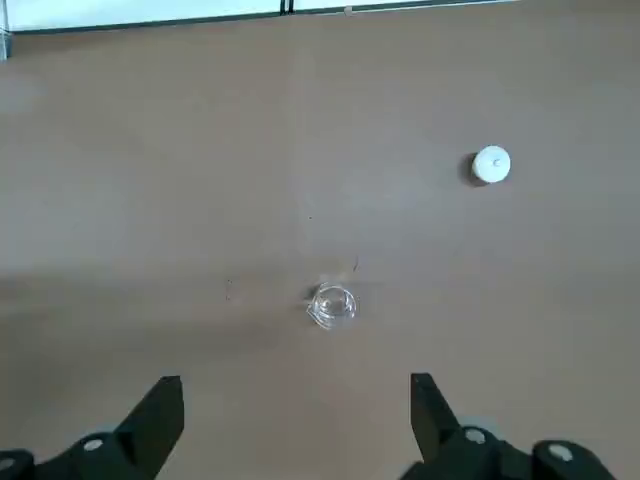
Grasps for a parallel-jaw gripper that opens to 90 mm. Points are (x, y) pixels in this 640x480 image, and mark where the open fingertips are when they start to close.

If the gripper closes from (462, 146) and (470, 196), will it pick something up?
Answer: No

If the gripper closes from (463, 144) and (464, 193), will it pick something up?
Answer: No

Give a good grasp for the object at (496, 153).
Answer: [[477, 144], [494, 189]]

